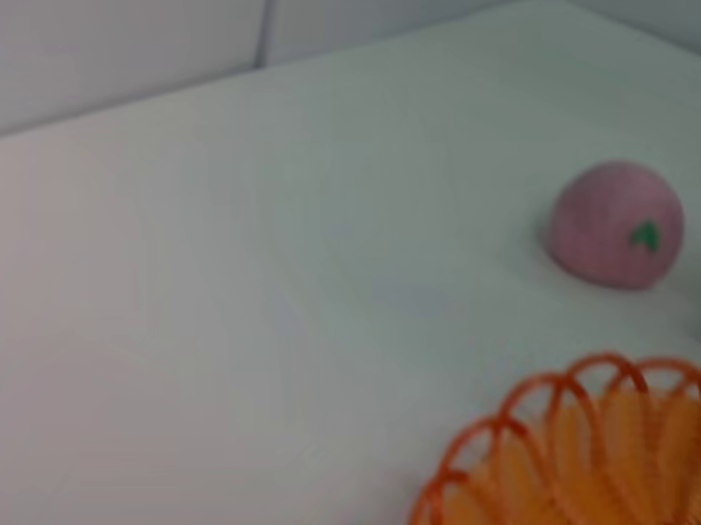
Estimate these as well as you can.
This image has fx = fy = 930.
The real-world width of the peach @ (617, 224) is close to six centimetres.
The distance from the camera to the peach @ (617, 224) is forty-two centimetres.
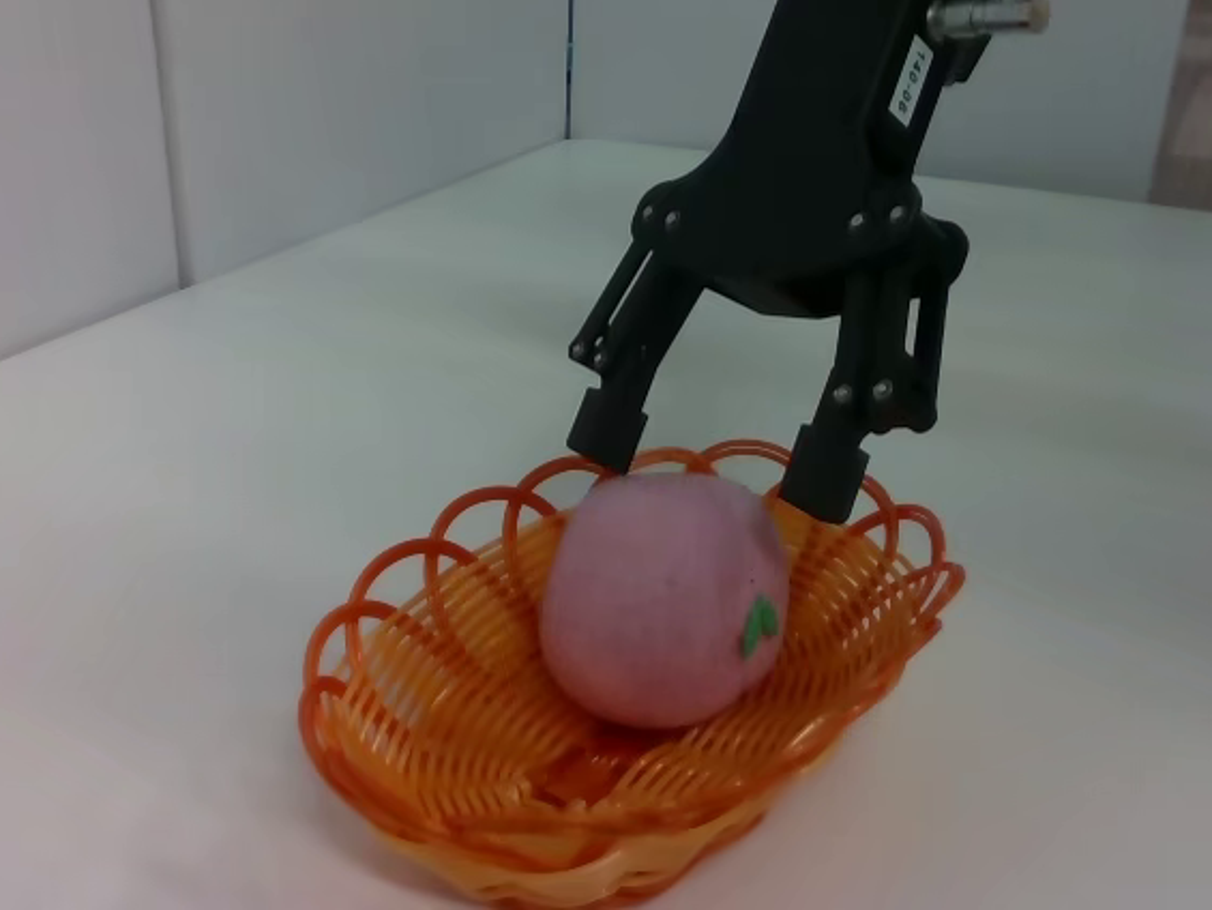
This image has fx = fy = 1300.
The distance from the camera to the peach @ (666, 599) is twenty-nine centimetres.
